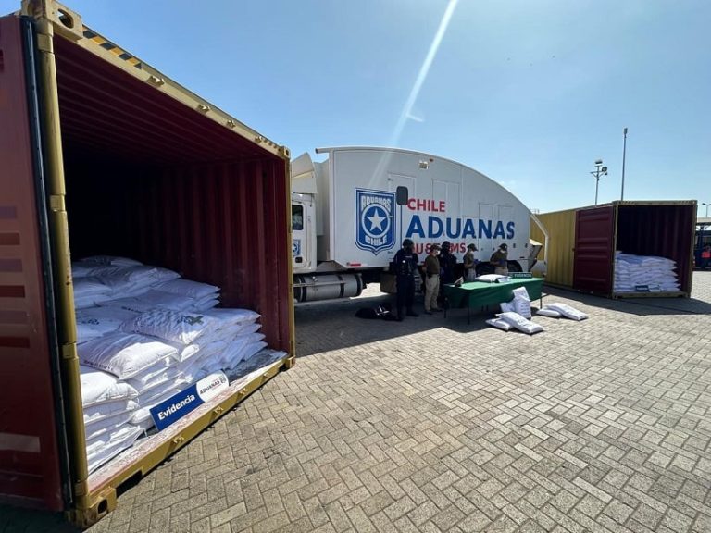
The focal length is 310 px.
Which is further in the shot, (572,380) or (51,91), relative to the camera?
(572,380)

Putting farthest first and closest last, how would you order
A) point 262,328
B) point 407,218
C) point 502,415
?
1. point 407,218
2. point 262,328
3. point 502,415

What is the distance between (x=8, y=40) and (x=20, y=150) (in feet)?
1.76

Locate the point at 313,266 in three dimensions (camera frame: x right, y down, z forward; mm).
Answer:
(-899, 10, 6645)

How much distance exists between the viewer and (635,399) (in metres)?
3.44

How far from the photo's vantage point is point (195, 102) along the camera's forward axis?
2654 mm

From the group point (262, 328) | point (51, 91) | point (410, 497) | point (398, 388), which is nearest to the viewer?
point (51, 91)

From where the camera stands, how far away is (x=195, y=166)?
4.41 m

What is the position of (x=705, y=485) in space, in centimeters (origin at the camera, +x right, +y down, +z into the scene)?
(251, 157, 223)

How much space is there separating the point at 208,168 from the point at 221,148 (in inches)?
27.9

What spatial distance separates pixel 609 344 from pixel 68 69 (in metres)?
7.41

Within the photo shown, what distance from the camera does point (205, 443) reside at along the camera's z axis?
8.97 feet

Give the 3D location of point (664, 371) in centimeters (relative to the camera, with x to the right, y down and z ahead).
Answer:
(411, 140, 414)

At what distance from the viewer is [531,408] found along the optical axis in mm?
3260

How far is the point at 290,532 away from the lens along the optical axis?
1.88 meters

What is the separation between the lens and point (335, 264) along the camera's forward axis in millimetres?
6898

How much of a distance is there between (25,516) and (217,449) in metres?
1.15

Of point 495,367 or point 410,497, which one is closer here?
point 410,497

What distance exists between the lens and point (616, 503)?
2.07 m

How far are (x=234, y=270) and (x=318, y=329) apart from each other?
2.44 metres

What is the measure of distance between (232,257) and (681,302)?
11.8m

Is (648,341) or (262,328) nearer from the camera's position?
(262,328)

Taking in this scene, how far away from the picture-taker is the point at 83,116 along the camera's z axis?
2.87 m
